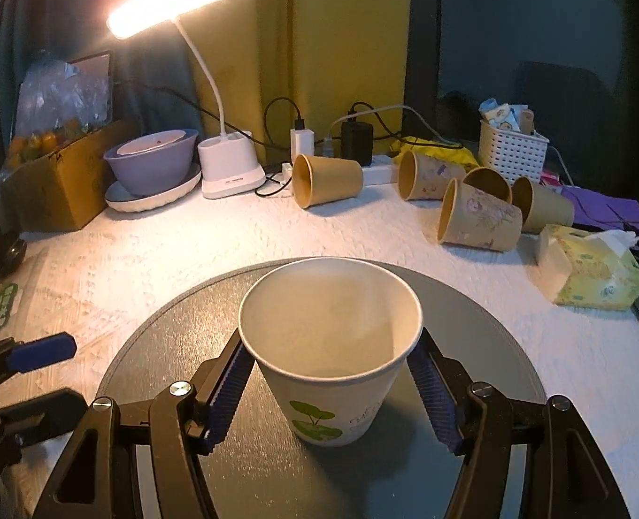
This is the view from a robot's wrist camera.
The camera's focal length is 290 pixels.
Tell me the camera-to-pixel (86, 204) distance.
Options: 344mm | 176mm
344mm

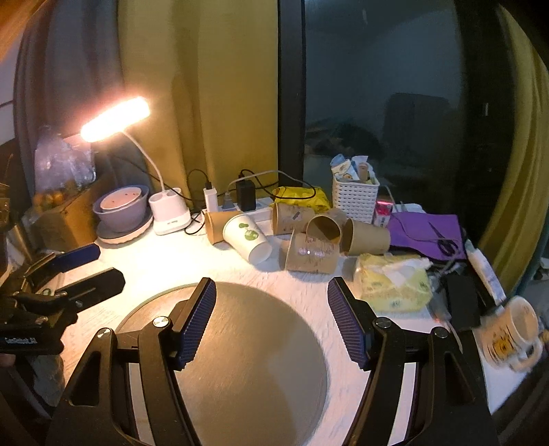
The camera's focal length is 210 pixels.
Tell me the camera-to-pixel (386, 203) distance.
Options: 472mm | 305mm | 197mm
472mm

